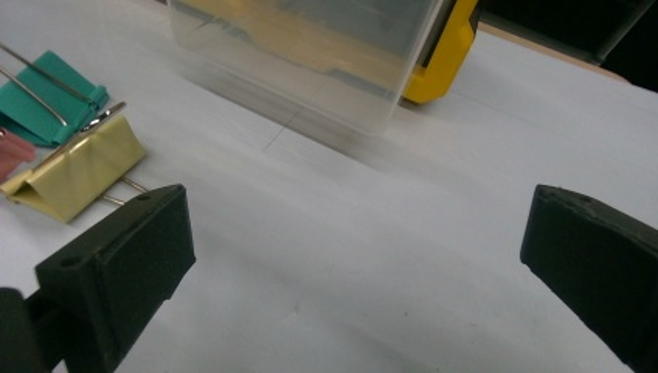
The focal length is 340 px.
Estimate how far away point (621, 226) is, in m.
0.067
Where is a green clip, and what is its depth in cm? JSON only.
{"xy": [50, 97], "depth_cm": 14.2}
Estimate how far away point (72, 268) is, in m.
0.050
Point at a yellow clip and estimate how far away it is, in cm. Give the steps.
Pixel: (76, 170)
Edge pixels: (61, 146), (98, 198)
Size in the image = √((98 − 61)² + (198 − 146)²) = 64 px
Physical size ≈ 2.2 cm
Depth = focal length × physical size / size in the image = 340 × 2.2 / 64 = 11.7 cm
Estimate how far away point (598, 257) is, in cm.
6.9
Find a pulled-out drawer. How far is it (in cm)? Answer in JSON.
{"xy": [311, 53], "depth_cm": 13.8}
